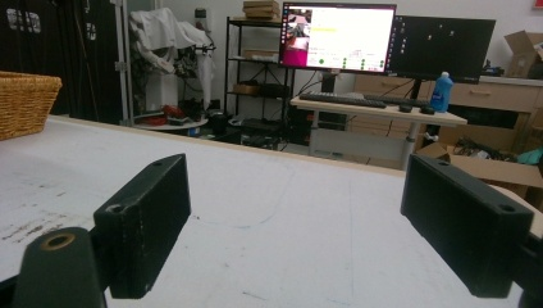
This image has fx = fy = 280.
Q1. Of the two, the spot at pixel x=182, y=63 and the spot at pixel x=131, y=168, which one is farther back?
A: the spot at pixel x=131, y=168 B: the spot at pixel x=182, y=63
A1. B

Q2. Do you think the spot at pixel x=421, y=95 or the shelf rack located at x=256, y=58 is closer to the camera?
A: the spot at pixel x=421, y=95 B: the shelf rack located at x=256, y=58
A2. A

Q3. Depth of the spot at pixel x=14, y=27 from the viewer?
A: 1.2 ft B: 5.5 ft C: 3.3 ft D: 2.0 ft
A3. C

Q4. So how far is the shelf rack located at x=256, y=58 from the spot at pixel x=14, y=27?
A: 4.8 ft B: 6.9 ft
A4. B

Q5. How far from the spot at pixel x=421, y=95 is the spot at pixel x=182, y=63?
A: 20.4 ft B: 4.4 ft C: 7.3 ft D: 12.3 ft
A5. C

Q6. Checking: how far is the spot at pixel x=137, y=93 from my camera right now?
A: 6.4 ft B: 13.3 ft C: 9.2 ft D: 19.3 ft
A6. C

